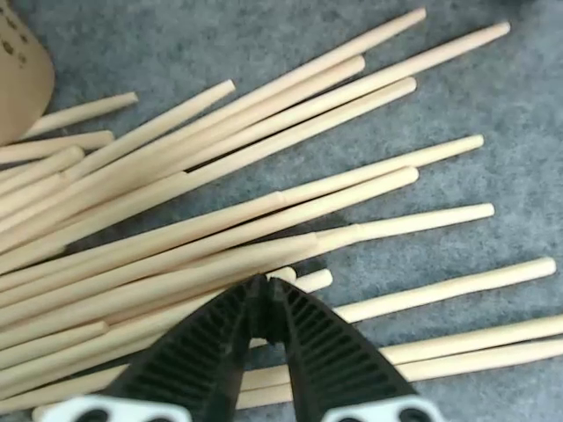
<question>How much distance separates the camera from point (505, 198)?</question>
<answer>13.7 cm</answer>
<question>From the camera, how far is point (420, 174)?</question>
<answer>14.0 cm</answer>
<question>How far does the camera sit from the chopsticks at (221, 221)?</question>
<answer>13.5 cm</answer>
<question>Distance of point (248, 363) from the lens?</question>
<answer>13.2 cm</answer>
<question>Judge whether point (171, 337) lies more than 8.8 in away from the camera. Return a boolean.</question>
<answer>False</answer>
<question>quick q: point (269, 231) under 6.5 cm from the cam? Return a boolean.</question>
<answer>False</answer>
